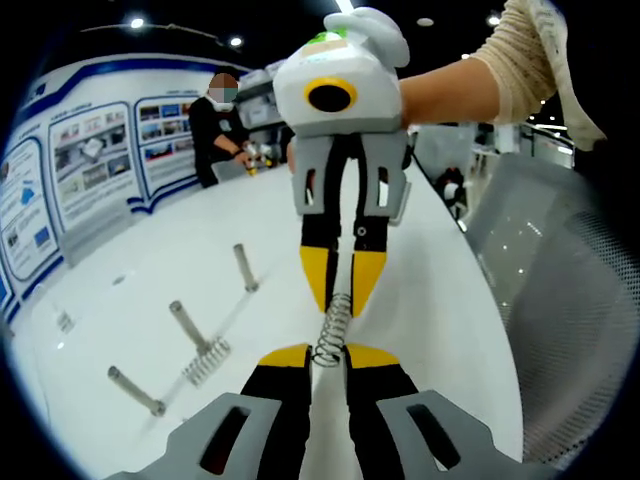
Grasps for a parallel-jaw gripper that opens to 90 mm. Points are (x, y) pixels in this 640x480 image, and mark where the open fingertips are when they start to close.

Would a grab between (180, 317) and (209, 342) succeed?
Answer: Yes

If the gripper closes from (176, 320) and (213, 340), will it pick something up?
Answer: Yes

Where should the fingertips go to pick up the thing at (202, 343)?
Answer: [[179, 341], [200, 320]]

